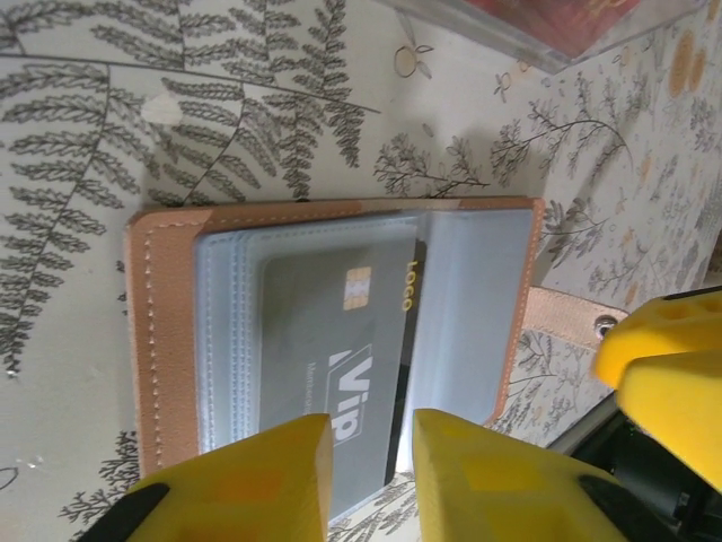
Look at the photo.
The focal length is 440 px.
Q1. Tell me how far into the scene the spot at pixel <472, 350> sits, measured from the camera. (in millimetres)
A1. Approx. 167mm

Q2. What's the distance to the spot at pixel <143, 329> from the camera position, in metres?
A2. Approx. 0.086m

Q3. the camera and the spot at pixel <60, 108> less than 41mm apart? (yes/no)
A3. No

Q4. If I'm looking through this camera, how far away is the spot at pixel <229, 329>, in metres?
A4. Approx. 0.094m

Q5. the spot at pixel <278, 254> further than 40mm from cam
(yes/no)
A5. Yes

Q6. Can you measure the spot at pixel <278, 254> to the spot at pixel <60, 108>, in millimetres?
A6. Approx. 46mm

